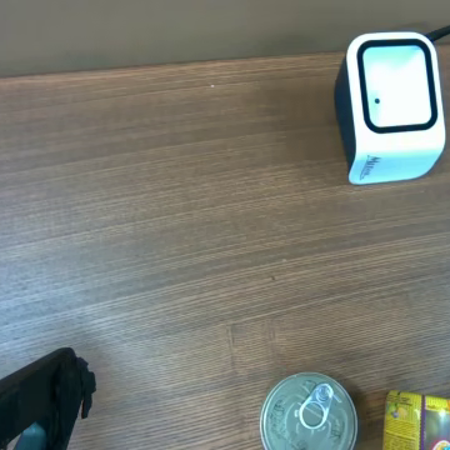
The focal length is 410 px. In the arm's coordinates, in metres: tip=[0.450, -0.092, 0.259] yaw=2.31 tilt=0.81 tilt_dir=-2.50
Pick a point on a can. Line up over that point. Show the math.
Can: pixel (309, 420)
Going straight down, the gripper lands at: (252, 372)
Gap right in the picture ≈ 0.044 m
Gap up in the picture ≈ -0.035 m
Picture right, in the arm's axes = (cos(yaw), sin(yaw)) = (cos(2.31), sin(2.31)) = (-0.674, 0.739)
Picture up, in the arm's axes = (-sin(yaw), cos(yaw)) = (-0.739, -0.674)
Move = gap right × picture right + gap up × picture up = 0.044 × (-0.674, 0.739) + (-0.035) × (-0.739, -0.674) = (-0.004, 0.056) m
Target = tip + move = (0.450, -0.092) + (-0.004, 0.056) = (0.446, -0.036) m
Length of the move = √((-0.004)² + 0.056²) = 0.056 m
Lined up to begin with (within 0.02 m)? 0.056 ≥ 0.02, so no
